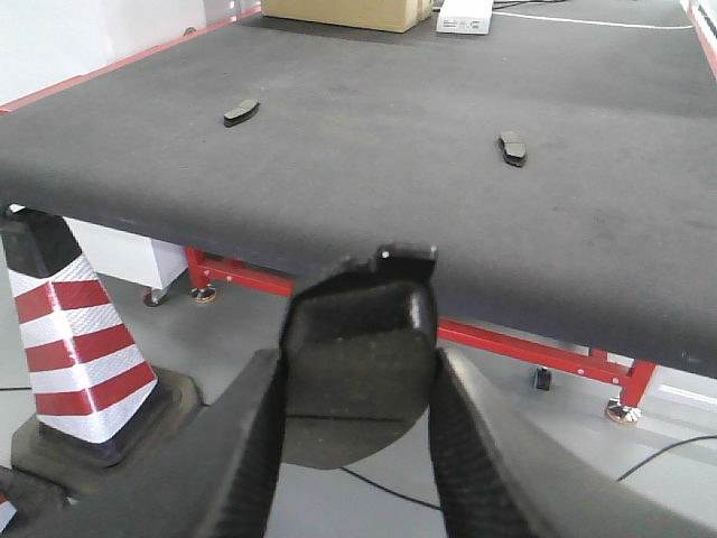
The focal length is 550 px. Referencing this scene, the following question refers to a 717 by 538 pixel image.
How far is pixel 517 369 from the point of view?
65.80 inches

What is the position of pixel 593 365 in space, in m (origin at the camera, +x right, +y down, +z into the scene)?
(0.625, 0.305, 1.482)

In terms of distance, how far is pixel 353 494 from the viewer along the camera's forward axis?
131.4 centimetres

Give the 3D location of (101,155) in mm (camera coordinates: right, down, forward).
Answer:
(-418, -157, 909)

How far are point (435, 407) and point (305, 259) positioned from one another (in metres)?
0.633

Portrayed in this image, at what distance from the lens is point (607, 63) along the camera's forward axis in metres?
1.329

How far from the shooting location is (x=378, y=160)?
35.05 inches

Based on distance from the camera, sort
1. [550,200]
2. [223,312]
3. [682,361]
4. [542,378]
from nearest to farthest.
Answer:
[682,361] < [550,200] < [542,378] < [223,312]

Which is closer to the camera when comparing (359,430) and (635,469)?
(359,430)

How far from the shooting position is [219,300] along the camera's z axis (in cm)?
188.9

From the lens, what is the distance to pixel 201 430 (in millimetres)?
85

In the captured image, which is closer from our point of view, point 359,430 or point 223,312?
point 359,430

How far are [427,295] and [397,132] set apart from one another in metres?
0.897

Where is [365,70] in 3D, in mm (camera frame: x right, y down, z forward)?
(18, -415, 1272)

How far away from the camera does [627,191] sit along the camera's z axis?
0.811m

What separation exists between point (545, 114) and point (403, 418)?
1.037 m

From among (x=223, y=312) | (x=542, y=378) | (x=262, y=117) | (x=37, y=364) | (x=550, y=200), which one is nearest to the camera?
(x=550, y=200)

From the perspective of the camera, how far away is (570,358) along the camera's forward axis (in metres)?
1.513

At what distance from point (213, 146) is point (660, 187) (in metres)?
0.700

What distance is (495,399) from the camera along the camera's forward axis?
3.85 inches

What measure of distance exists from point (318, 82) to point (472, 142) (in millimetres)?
415

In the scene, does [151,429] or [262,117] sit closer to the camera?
[262,117]

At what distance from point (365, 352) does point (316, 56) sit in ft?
4.431
